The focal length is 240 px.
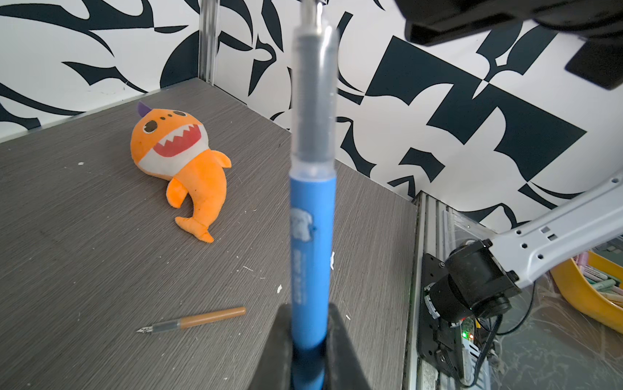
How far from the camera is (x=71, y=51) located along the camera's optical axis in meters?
0.427

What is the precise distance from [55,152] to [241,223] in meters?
0.329

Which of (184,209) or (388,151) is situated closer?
(184,209)

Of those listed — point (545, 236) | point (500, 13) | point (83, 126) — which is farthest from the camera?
point (83, 126)

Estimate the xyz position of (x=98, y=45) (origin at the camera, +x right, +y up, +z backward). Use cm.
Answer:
(-42.6, 27.8, -46.0)

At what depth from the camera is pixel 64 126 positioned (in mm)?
436

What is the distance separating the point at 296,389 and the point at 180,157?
0.385 metres

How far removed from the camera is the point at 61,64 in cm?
42.5

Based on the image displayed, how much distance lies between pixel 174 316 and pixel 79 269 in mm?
134

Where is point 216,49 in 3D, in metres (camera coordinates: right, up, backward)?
(-0.282, 0.406, -0.697)

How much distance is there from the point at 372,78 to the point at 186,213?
49.4 centimetres

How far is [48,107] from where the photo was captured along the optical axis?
0.439m

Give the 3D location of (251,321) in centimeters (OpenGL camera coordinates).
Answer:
(-8.2, -16.0, -34.1)

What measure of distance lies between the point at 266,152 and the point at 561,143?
0.635 m

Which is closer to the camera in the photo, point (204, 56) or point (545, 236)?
point (545, 236)

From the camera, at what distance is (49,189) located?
35.8cm

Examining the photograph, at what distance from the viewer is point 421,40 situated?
0.367ft

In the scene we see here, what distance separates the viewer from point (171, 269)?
1.139ft

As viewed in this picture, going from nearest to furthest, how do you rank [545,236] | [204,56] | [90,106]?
[545,236] → [90,106] → [204,56]

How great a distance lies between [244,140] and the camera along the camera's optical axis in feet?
1.911

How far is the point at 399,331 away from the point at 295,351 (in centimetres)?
39.4

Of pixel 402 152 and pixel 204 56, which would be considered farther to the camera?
pixel 204 56

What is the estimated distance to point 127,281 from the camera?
0.319 metres
